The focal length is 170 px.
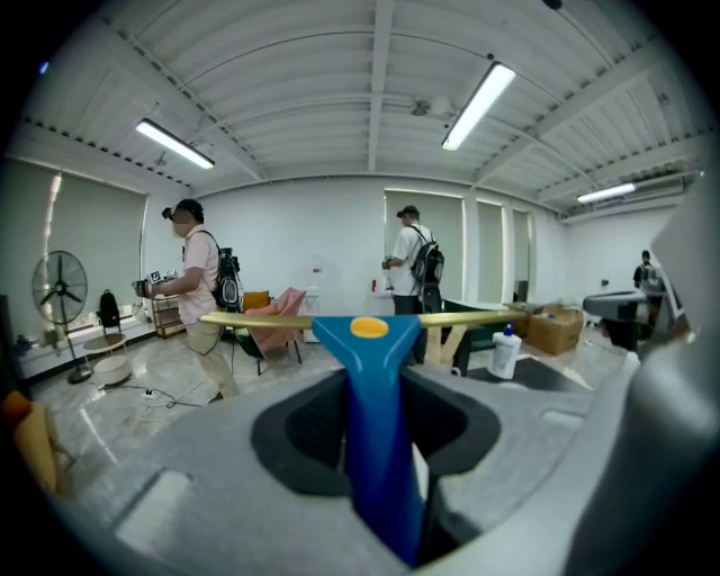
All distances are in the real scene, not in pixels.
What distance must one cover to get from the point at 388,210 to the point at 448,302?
5.861ft

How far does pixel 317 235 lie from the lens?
2648 millimetres

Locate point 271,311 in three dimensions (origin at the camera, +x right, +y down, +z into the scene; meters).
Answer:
(-1.206, 0.315, 1.962)

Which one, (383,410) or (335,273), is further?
(335,273)

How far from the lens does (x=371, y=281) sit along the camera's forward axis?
2.733 metres

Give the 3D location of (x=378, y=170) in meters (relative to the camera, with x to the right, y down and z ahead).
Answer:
(0.175, -1.845, 2.395)

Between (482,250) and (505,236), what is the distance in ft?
2.328

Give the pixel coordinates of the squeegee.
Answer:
(371, 339)

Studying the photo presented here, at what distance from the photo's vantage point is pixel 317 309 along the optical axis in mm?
2384

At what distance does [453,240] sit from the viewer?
9.491ft

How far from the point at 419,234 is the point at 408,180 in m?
1.688

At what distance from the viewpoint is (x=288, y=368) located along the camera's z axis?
1.701 m

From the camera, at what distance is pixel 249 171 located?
2002 millimetres

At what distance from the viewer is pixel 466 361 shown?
0.438 metres

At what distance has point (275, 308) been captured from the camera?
2065 millimetres

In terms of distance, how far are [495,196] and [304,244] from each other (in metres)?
3.804

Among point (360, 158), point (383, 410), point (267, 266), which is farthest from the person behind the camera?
point (267, 266)

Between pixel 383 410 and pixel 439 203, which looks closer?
pixel 383 410
